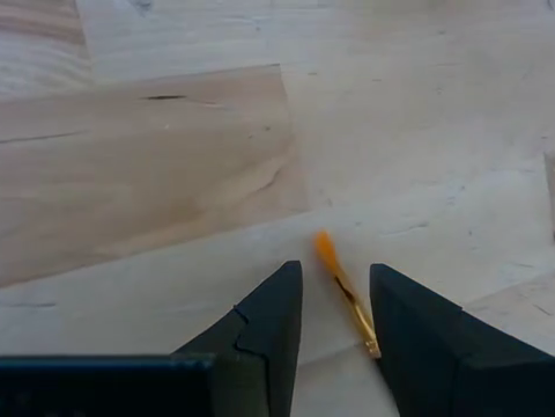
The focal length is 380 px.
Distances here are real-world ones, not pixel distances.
- how far between the spot at pixel column 355, row 20 and the spot at pixel column 75, row 348
- The real-world distance between the spot at pixel column 355, row 20 and the spot at pixel column 75, row 348 is approximately 11.3 centimeters.
- how far between the spot at pixel column 194, row 254 and the spot at pixel column 443, row 357
- The real-world distance between the spot at pixel column 194, row 254 and the spot at pixel column 443, row 357 is approximately 6.3 centimeters.
- how far between the spot at pixel column 232, row 147 and the spot at pixel column 71, row 255
- The real-world distance between the spot at pixel column 232, row 147 and the spot at pixel column 71, row 255 is approximately 4.6 centimeters.
- Has the spot at pixel column 232, row 147 got more than 7 centimeters of space between it and the camera? True or false?
- true
